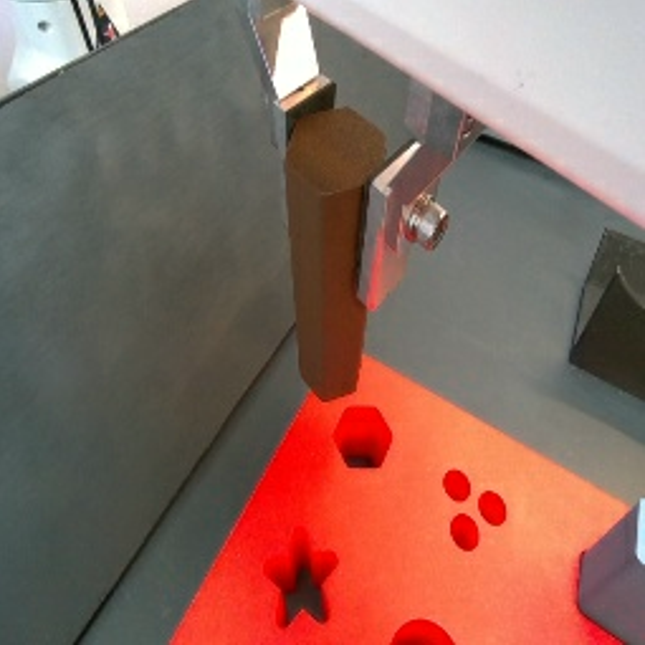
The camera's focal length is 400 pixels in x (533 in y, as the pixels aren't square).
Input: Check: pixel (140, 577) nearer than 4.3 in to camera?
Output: no
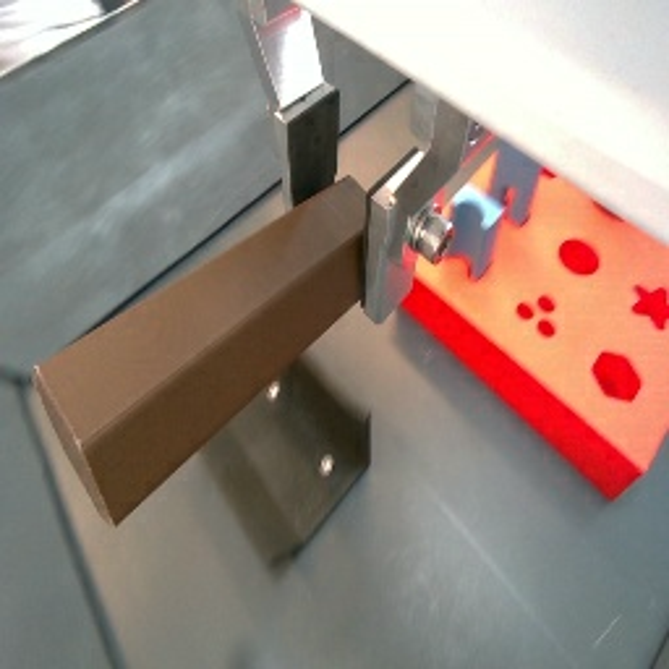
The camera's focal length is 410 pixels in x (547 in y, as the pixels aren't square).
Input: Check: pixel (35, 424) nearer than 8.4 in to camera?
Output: no
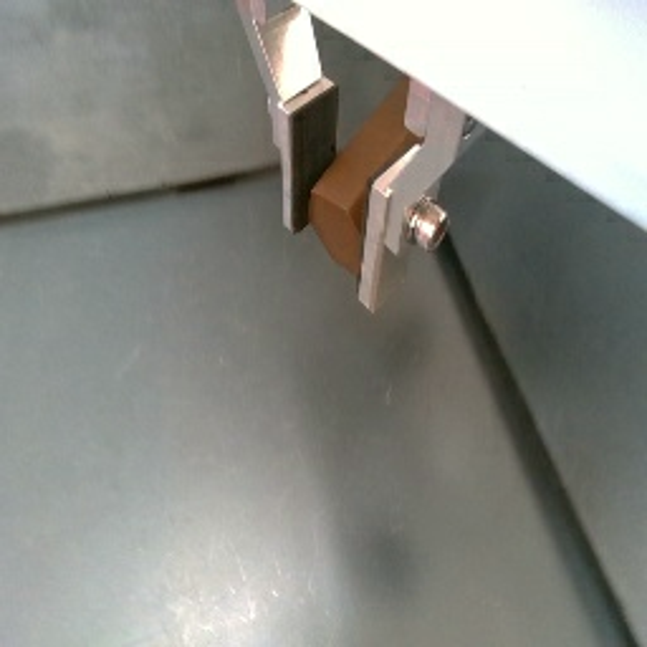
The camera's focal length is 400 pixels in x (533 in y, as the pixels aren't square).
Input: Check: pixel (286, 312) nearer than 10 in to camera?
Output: yes
